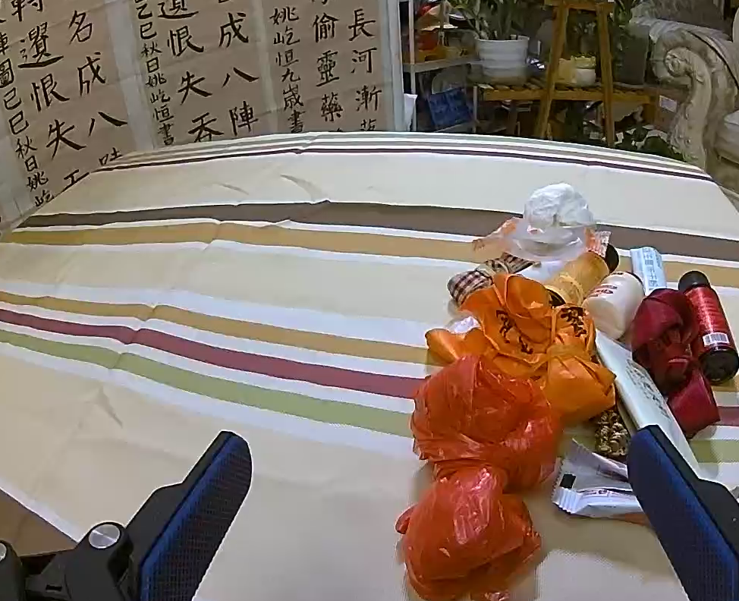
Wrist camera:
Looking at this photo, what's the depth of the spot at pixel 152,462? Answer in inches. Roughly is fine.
It's 7 inches away.
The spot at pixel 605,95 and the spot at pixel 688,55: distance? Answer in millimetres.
roughly 479 millimetres
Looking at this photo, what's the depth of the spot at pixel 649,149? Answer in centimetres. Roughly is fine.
Around 127 centimetres.
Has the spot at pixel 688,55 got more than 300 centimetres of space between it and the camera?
no
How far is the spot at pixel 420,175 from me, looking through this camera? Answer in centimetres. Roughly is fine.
Depth: 38 centimetres.
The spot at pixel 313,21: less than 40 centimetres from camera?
no
